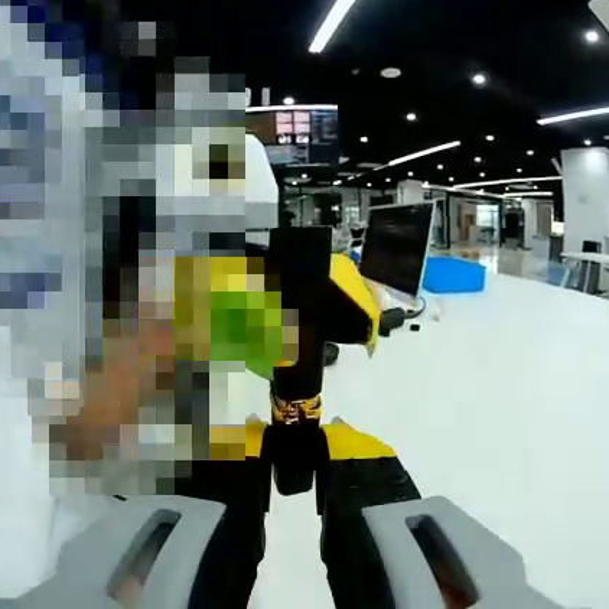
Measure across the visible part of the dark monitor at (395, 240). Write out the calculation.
Physical size: about 21.7 cm
Edges: (388, 287), (401, 205)
Apparent size = sqrt((401 - 388)^2 + (287 - 205)^2) = 83 px
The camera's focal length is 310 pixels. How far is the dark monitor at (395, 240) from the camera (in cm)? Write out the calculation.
Depth = focal length * physical size / apparent size = 310 * 21.7 / 83 = 81.0 cm
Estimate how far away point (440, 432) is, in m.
0.269
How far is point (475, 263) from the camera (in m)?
0.856
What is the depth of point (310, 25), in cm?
210.3
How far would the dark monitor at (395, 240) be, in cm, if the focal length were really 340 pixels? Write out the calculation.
Depth = focal length * physical size / apparent size = 340 * 21.7 / 83 = 88.9 cm
